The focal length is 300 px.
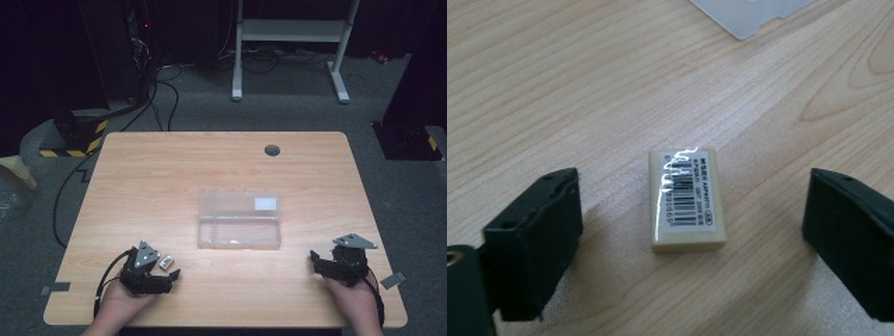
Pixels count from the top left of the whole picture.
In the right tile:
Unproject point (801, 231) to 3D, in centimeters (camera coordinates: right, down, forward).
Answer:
(4.5, 2.2, 10.5)

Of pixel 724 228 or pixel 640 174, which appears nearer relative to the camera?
pixel 724 228

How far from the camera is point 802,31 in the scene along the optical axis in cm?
15.1

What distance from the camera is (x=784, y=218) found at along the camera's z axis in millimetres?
106

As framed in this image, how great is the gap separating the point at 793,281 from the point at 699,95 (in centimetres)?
8.0

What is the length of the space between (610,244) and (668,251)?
0.02m

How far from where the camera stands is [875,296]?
0.07m

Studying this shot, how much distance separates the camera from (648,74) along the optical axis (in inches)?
5.35

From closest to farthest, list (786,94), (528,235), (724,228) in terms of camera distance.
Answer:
(528,235), (724,228), (786,94)

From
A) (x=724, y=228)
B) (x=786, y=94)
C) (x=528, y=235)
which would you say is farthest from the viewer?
(x=786, y=94)

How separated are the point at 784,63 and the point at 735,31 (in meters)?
0.03

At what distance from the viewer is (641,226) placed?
4.10 inches

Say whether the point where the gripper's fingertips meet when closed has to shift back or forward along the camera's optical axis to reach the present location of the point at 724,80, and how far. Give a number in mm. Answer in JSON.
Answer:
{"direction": "forward", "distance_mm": 22}

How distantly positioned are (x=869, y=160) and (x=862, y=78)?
0.141ft

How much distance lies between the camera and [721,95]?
0.431 ft

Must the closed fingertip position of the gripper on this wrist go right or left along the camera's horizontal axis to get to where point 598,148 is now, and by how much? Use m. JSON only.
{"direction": "left", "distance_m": 0.035}

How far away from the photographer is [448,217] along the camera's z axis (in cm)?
10.4

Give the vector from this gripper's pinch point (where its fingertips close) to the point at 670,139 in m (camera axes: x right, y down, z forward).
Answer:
(-0.007, -0.019, 0.007)

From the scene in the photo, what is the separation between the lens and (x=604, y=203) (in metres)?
0.11

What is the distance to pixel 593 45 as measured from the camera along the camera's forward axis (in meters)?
0.14

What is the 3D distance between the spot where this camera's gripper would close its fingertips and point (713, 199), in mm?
20

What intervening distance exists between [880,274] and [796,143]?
2.57 inches

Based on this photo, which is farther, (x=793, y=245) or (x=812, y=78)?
(x=812, y=78)

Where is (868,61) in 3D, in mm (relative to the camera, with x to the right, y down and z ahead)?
(92, -50, 143)

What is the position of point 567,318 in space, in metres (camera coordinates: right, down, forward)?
(-0.031, 0.045, 0.090)

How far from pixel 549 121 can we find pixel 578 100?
1.5 cm
